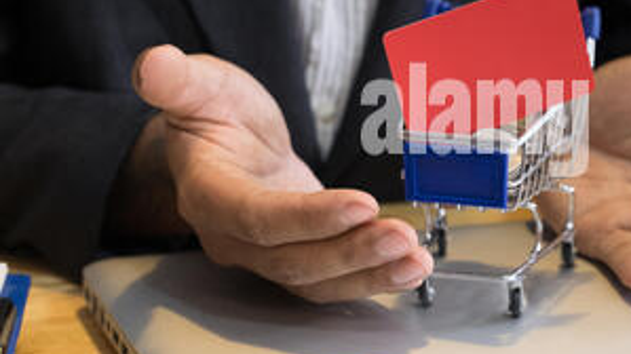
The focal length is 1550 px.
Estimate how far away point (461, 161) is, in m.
0.648
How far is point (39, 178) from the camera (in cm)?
84.1
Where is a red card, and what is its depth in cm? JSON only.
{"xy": [492, 60], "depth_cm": 63.2}
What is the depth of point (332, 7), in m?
0.991
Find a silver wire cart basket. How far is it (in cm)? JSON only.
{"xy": [501, 180], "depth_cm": 64.4}
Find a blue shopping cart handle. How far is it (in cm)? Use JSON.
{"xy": [585, 15], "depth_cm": 73.1}
